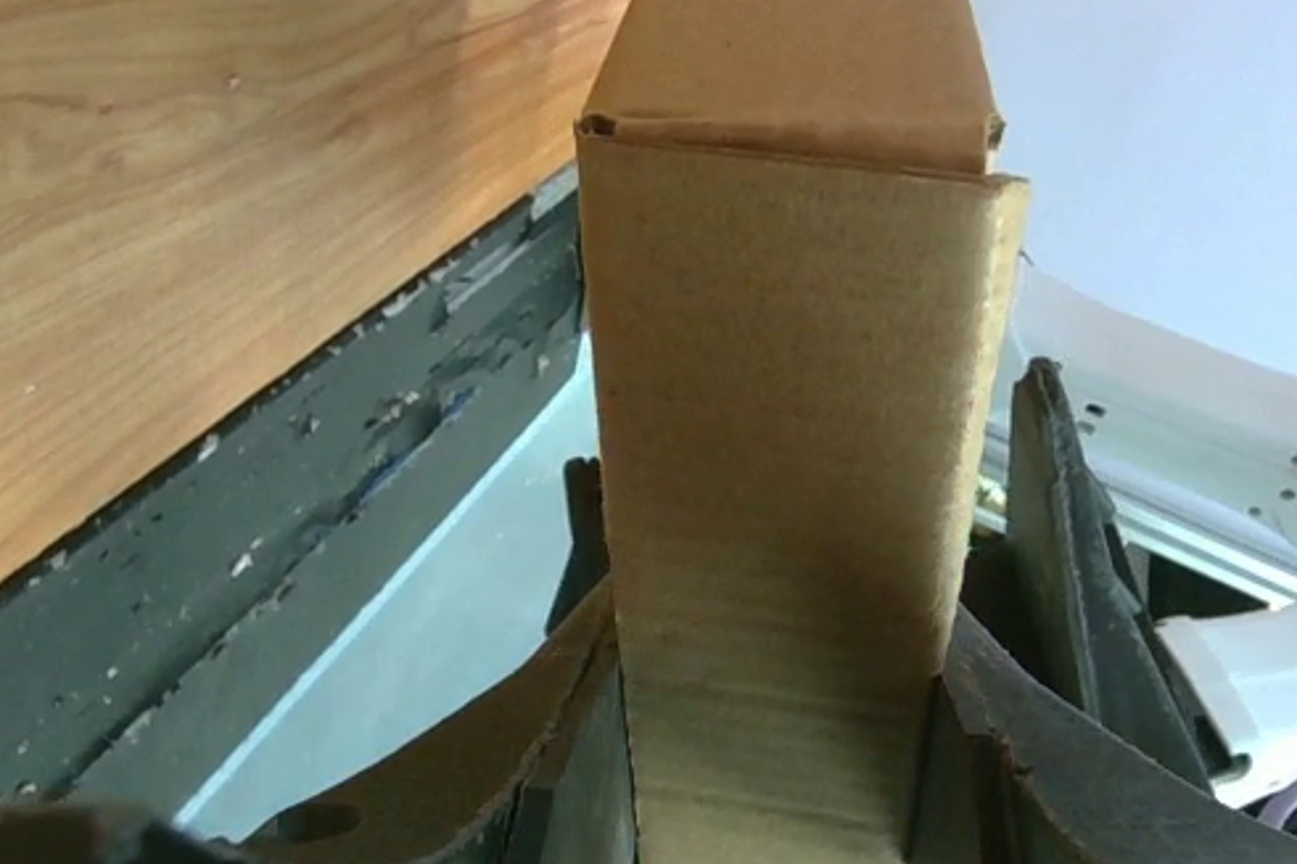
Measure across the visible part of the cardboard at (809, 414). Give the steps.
Physical size: about 3.0 cm
Endpoints: (601, 425), (983, 405)
Size in the image = sqrt((983 - 601)^2 + (425 - 405)^2) = 383 px
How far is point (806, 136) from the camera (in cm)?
7.6
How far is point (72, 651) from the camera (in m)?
0.234
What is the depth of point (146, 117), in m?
0.192
